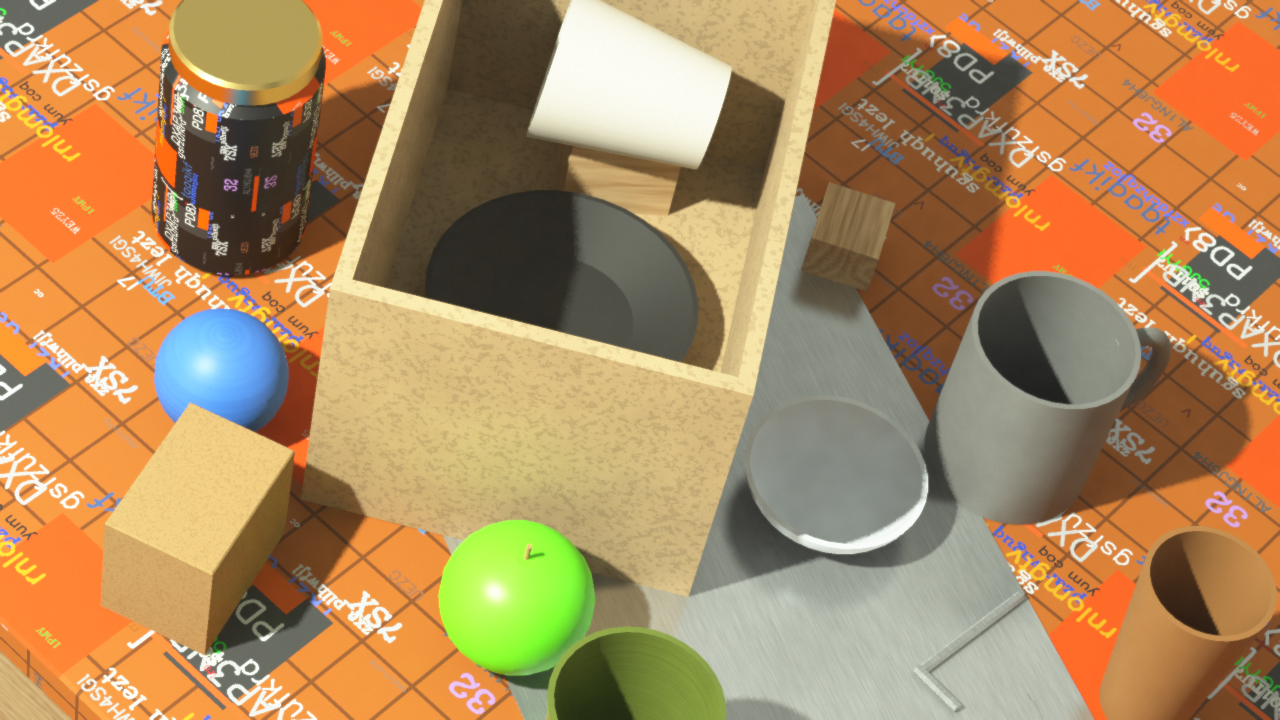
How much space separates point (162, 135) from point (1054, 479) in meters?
0.487

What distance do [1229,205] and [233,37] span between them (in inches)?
23.55

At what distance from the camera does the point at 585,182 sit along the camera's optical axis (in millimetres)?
1675

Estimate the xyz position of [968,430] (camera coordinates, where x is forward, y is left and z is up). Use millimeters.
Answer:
(1581, -167, -36)

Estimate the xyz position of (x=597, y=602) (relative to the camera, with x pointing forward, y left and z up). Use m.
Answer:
(1.545, 0.021, -0.121)

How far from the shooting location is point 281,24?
5.067 feet

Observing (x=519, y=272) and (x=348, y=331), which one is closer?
(x=348, y=331)

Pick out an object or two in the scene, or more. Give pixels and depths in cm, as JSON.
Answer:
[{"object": "jar", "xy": [237, 132], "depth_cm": 153.6}, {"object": "cup", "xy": [1203, 599], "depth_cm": 152.7}]

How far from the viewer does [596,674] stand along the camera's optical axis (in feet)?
4.707

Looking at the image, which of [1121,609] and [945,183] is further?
[945,183]

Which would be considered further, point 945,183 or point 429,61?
point 945,183

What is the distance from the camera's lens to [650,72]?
160.3 centimetres

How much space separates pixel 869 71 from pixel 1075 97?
123 millimetres

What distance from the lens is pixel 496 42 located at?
1.697 metres

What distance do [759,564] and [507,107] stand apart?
0.320 meters

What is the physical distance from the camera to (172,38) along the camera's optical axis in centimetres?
152.8

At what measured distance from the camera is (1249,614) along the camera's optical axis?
4.920 ft

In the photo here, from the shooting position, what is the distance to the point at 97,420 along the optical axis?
1.563 metres
